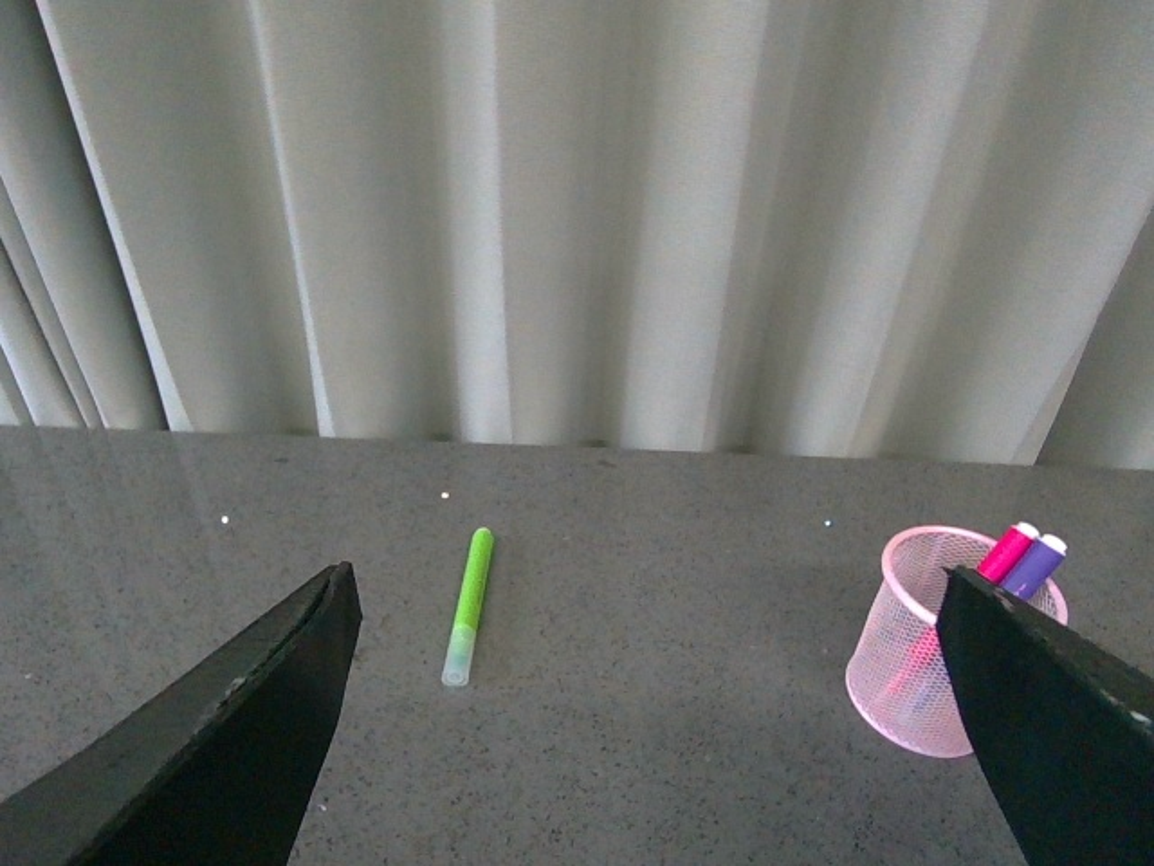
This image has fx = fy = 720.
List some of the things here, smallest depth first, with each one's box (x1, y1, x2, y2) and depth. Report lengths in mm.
purple marker: [1001, 534, 1067, 601], 319 mm
pink marker: [975, 521, 1040, 585], 325 mm
green marker: [442, 527, 494, 687], 430 mm
gray curtain: [0, 0, 1154, 467], 567 mm

